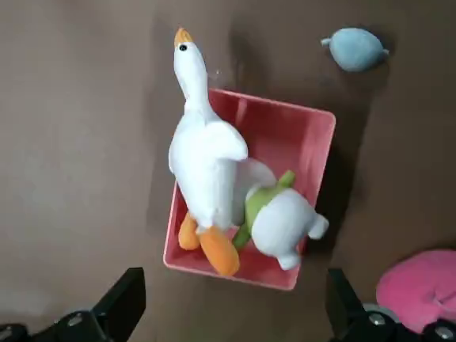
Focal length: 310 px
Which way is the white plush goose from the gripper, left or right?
Left.

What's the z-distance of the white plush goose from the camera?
0.431 meters.

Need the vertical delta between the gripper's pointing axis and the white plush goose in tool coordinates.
Up 0.041 meters.

